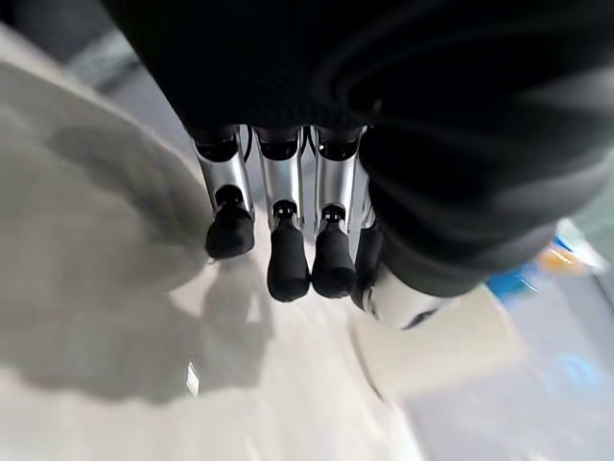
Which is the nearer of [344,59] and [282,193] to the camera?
[344,59]

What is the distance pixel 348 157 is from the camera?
124mm

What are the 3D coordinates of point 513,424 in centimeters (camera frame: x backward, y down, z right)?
(-42.8, 25.0, 28.5)

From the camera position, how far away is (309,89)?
6.7 centimetres

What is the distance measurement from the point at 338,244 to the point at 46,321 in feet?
0.353

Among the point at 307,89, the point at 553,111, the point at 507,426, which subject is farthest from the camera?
the point at 507,426

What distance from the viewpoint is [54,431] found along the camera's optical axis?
0.082 m

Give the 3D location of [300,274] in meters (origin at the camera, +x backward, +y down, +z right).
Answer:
(-0.126, 0.011, -0.006)

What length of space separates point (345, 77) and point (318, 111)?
14 mm

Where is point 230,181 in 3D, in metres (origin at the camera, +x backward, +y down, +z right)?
(-0.140, -0.032, -0.039)

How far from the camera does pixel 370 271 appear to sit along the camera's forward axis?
0.125m

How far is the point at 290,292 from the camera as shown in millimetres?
121

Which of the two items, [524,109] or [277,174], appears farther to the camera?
[277,174]

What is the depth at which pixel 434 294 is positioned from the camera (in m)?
0.094

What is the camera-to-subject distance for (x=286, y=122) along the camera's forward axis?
8.0cm

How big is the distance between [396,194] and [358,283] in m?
0.065

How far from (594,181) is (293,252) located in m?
0.099

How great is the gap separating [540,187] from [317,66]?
4.8 cm

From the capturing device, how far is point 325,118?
0.075 meters

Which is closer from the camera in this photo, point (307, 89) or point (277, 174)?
point (307, 89)

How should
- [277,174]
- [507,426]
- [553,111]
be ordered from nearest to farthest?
1. [553,111]
2. [277,174]
3. [507,426]

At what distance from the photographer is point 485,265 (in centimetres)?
6.8

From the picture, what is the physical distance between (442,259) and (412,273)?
0.015m
